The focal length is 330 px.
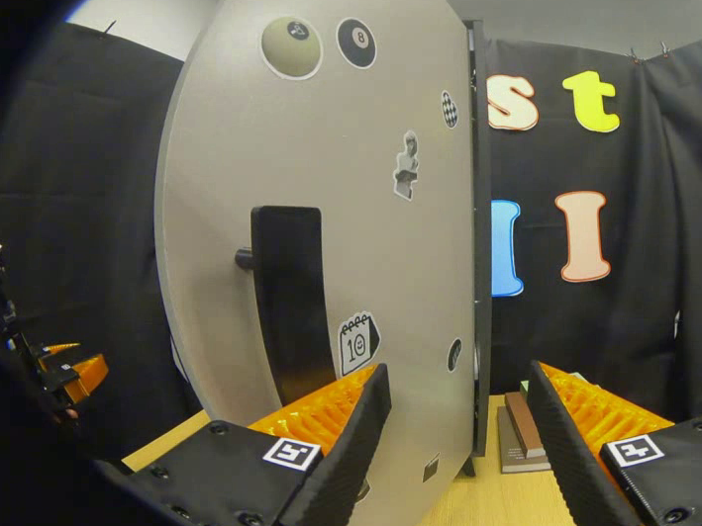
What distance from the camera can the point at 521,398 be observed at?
0.626 m

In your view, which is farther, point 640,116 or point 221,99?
point 640,116

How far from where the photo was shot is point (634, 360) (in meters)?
0.647

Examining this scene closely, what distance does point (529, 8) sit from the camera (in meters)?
0.685

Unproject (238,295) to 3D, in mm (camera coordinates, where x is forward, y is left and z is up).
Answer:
(147, 56, -18)

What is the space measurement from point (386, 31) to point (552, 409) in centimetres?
31.6

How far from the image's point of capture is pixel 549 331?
2.511 ft

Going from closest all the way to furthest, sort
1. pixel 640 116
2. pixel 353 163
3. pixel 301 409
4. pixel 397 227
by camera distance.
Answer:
pixel 301 409
pixel 353 163
pixel 397 227
pixel 640 116

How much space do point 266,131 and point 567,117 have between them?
98.5 cm

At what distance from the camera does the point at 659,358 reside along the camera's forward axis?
0.573 meters

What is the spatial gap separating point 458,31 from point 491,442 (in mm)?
885

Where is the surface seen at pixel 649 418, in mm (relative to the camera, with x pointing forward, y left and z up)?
(59, -94, -68)

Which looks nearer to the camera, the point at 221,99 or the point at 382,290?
the point at 221,99

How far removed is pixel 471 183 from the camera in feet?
1.163

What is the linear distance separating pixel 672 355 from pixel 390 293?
0.981 meters

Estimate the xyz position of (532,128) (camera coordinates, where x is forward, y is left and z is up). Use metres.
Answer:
(0.744, -0.519, 0.467)

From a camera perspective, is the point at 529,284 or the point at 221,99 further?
the point at 529,284

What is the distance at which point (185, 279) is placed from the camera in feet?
0.419

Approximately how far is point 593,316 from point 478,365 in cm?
61.8

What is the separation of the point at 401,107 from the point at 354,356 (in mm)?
223

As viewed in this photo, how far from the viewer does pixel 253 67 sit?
0.132 m

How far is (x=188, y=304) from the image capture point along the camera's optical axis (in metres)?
0.129

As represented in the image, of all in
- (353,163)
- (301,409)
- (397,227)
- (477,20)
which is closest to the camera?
(301,409)
